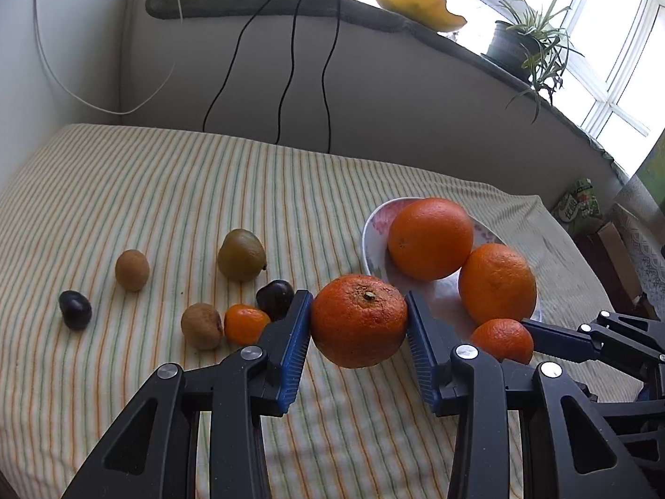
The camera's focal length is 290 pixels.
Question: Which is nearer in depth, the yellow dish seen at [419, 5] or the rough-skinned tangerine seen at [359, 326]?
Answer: The rough-skinned tangerine is nearer.

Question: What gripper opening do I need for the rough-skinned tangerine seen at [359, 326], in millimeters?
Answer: 36 millimeters, roughly.

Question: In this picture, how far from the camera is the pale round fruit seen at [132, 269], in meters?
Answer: I'd say 0.136 meters.

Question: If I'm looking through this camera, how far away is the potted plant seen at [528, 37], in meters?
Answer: Depth: 0.419 meters.

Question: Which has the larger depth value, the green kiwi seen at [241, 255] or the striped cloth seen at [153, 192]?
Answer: The striped cloth is further away.

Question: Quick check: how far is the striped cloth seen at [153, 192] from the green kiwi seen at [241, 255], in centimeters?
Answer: They're about 11.8 centimeters apart.

